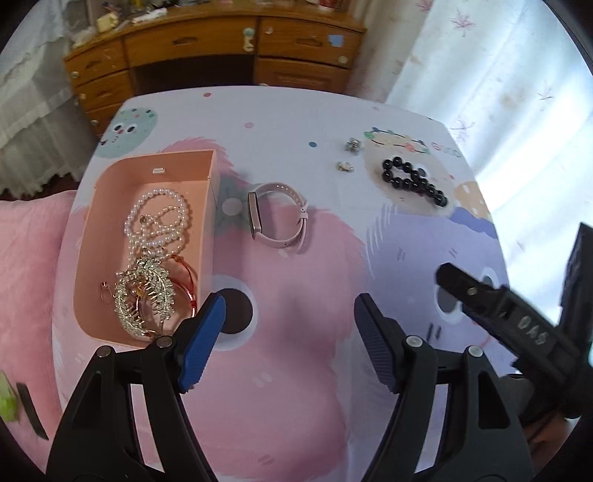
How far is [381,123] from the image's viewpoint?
0.343 metres

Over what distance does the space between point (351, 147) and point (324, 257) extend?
0.162m

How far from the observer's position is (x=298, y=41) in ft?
1.860

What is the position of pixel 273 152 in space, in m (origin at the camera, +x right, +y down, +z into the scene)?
(-0.022, -0.101, 0.275)

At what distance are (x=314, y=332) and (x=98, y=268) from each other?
0.219 metres

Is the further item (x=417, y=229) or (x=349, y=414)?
(x=417, y=229)

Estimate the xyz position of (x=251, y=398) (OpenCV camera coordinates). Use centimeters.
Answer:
(-3.5, 14.8, 16.2)

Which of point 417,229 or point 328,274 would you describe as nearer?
point 328,274

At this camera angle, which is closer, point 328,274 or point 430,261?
point 328,274

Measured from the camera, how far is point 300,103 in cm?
32.9

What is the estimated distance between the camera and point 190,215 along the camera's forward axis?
0.221 meters

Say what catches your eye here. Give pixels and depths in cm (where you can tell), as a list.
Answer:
- small charm (353,144): 28.6 cm
- small ring (346,167)
- wooden desk (208,44): 54.2 cm
- table (296,389): 17.0 cm
- pink cushion (26,260)
- gold leaf-shaped ornament (148,293): 17.6 cm

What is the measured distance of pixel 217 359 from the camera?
17.3 cm

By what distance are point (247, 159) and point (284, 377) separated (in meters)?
0.242

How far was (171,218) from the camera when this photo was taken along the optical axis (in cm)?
21.7

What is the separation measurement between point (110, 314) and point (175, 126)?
26.3 cm

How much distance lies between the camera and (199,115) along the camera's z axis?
290 mm

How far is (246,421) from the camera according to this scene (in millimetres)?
151
